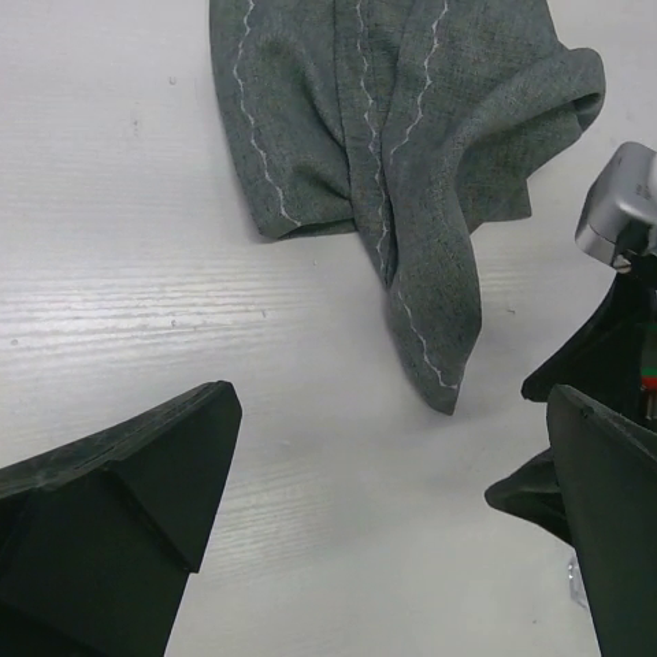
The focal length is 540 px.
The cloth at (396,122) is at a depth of 34.5 centimetres.
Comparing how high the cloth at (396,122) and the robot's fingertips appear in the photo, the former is higher.
